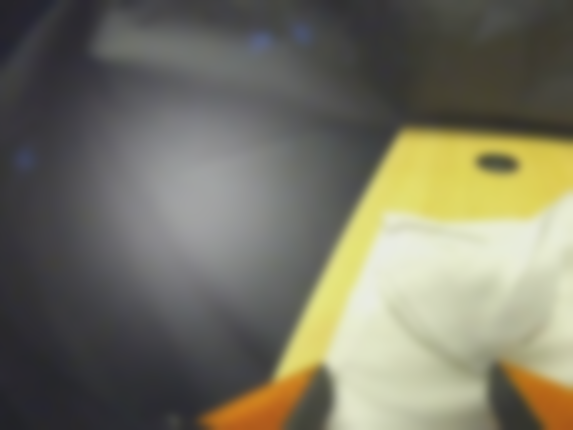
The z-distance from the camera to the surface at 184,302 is 21.3 inches.
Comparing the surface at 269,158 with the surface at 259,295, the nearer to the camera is the surface at 269,158.
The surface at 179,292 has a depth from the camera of 21.0 inches.
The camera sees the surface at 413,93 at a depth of 13.9 inches.
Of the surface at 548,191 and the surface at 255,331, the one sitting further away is the surface at 255,331.
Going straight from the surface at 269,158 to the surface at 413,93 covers 8.7 inches.
